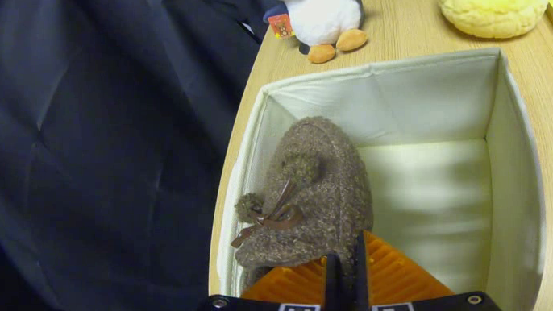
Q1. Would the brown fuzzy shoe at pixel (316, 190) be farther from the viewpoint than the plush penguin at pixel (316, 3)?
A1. No

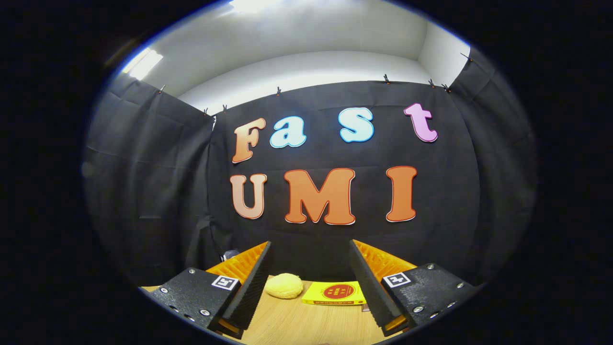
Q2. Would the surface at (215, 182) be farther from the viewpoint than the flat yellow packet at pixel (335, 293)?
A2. Yes

